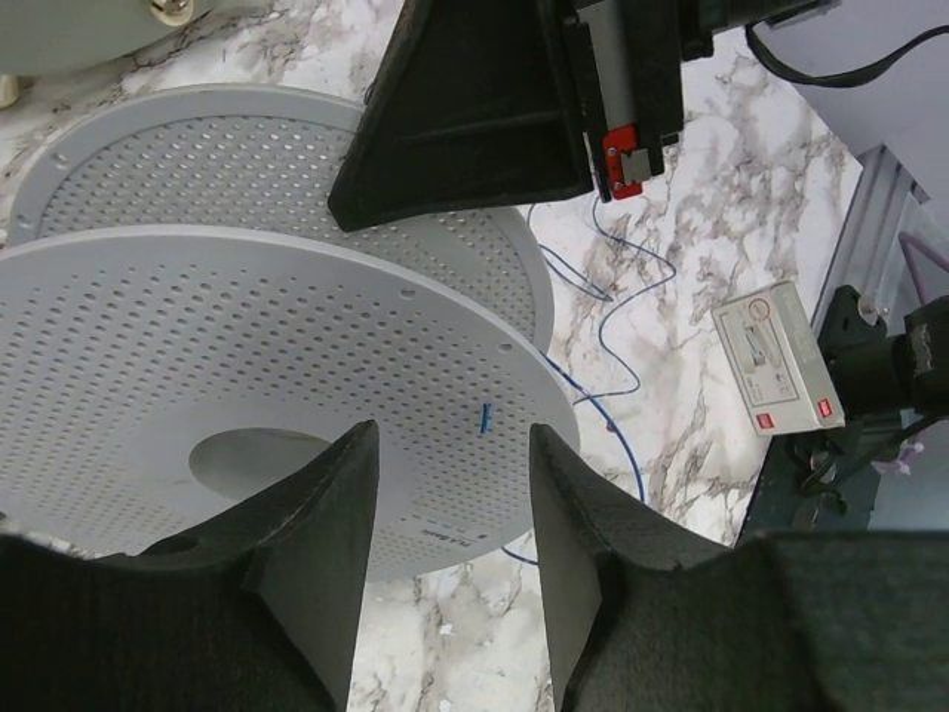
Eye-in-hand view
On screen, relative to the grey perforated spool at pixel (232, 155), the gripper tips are lower.
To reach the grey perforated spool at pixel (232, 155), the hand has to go left.
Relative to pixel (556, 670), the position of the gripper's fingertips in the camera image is higher.
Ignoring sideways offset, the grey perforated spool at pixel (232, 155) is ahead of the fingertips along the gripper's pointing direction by 2.9 in.
